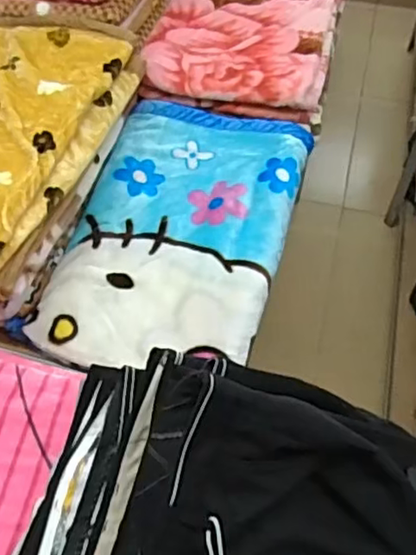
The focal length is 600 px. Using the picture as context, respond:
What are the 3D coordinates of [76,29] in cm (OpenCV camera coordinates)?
(-29.8, -56.1, 130.8)

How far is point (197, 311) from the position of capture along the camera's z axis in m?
1.12

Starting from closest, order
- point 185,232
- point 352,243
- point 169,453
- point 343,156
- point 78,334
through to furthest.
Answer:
point 169,453
point 78,334
point 185,232
point 352,243
point 343,156

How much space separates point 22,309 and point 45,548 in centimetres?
51.3

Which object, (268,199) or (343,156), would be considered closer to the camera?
(268,199)

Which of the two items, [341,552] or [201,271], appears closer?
[341,552]

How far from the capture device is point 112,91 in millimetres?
1264

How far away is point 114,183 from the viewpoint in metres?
1.28

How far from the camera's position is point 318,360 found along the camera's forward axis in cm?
163.8

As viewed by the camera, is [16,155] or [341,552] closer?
[341,552]

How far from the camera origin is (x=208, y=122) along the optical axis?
137.9cm

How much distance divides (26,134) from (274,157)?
1.745ft

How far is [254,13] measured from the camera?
1568 mm

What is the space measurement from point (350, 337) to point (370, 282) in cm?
18.3

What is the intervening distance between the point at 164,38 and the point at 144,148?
0.35m

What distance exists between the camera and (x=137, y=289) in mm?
1164

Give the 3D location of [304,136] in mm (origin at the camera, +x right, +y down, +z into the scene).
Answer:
(216, -318, 1343)

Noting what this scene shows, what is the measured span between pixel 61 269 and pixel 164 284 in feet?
0.70

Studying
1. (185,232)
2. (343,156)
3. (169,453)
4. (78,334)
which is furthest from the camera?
(343,156)

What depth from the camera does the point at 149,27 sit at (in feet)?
4.97

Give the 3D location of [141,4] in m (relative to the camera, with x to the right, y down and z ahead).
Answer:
(-0.169, -0.688, 1.464)

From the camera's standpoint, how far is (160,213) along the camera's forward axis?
1.28m

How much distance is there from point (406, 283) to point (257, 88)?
64.8cm
